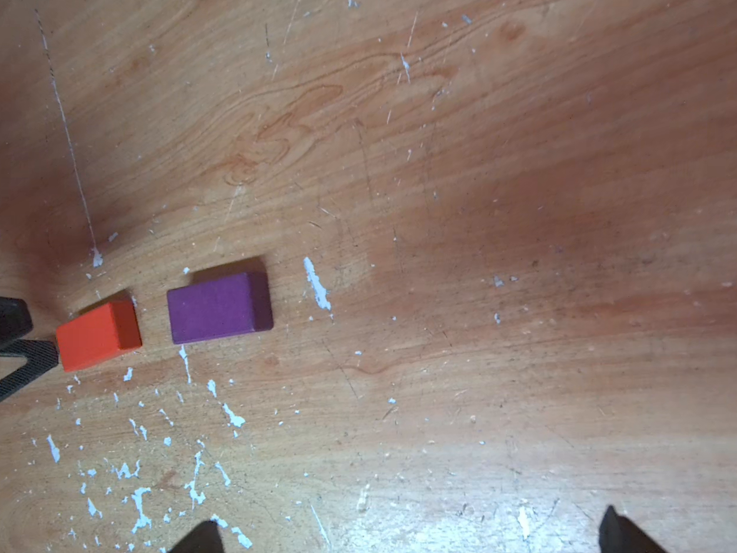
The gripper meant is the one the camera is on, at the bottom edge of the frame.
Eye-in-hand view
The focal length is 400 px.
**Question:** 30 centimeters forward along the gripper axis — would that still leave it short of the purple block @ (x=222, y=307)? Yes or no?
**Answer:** No.

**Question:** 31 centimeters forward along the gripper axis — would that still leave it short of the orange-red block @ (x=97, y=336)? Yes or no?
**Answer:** No.

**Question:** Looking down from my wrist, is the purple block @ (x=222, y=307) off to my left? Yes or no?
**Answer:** Yes.

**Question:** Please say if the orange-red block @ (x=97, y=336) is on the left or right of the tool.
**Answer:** Looks like left.

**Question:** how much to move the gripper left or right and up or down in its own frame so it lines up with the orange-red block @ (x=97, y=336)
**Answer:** Go 20.0 centimeters to the left and 3.4 centimeters down.

